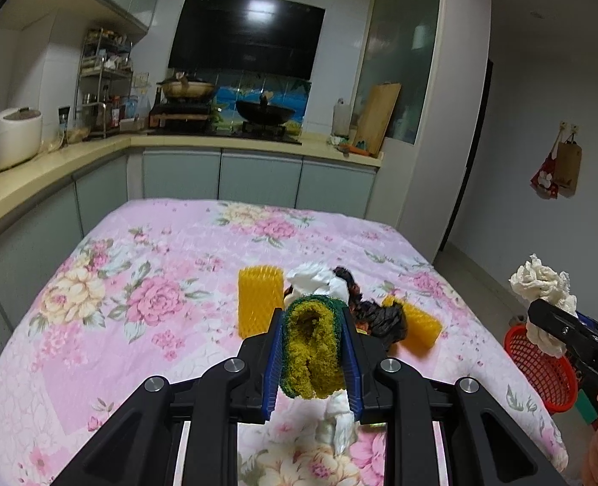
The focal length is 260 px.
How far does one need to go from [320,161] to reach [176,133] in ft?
2.23

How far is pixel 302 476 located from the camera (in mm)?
134

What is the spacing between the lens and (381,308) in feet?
0.83

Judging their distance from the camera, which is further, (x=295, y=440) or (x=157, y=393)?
(x=295, y=440)

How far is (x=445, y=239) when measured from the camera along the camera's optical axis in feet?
7.63

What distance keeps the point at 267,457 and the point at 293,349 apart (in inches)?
4.94

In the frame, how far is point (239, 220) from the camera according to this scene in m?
0.49

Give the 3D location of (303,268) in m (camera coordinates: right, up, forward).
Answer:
(0.004, -0.023, 0.237)

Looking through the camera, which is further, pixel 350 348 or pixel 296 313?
pixel 296 313

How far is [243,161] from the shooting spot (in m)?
1.08

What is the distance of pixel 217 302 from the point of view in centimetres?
29.6

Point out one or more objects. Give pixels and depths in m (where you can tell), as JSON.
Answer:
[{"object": "floral tablecloth", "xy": [129, 310], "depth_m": 0.248}, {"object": "cream mesh net", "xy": [541, 289]}, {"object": "red basket", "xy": [541, 370]}]

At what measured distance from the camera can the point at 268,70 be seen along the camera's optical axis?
1271 millimetres

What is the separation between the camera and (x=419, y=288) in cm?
38.5

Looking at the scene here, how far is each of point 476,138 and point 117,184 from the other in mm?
2671

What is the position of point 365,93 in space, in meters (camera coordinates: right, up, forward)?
(0.396, 0.918, 1.384)

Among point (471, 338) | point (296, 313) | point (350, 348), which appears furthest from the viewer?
point (471, 338)

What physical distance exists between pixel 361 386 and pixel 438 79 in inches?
45.11
